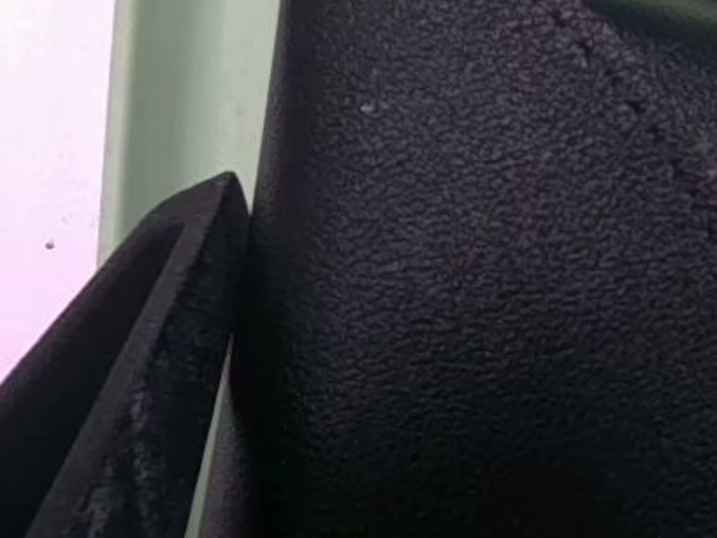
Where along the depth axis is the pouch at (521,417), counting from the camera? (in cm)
10.4 cm

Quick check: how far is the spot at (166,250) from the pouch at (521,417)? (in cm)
3.7 cm

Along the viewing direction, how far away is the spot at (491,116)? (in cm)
10.4 cm

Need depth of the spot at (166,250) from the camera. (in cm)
11.3 cm

